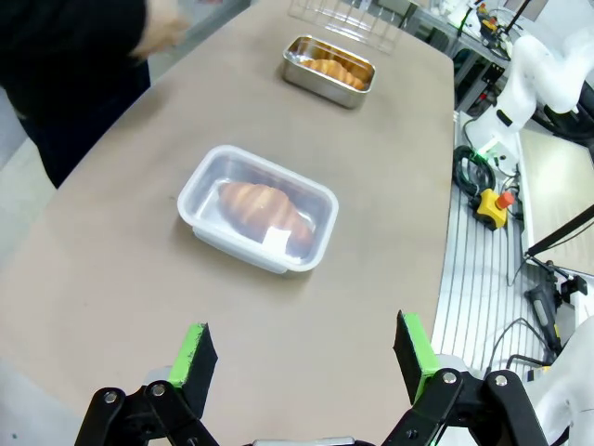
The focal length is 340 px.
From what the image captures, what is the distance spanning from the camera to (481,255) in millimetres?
750

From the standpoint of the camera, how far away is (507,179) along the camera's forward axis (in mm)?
902

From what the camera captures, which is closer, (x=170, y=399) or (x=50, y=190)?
(x=170, y=399)

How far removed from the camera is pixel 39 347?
31.3 cm

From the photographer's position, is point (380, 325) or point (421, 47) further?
point (421, 47)

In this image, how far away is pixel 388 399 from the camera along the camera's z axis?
40.2 cm

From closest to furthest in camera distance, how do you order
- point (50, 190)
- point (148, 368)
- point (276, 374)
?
point (148, 368) → point (276, 374) → point (50, 190)

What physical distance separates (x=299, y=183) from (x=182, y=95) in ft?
0.97

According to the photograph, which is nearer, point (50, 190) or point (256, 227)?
point (256, 227)

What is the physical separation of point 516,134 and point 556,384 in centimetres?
84.1

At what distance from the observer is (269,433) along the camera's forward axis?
1.142ft

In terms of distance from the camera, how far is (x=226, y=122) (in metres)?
0.55

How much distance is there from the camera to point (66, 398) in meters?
0.30

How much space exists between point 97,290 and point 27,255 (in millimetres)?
127

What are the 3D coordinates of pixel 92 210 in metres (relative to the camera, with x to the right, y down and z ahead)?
(-0.289, -0.025, 0.414)

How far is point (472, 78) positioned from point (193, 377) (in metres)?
2.50

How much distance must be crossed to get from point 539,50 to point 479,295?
0.65m

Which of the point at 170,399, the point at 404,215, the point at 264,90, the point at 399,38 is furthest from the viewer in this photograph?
the point at 399,38

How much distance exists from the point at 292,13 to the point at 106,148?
0.63m

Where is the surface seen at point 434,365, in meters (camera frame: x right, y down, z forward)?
(0.046, 0.045, 0.099)

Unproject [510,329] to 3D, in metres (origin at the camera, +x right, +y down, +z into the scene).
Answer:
(0.516, 0.243, 0.674)

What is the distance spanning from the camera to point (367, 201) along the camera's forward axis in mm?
546

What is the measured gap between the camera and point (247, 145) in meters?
0.54
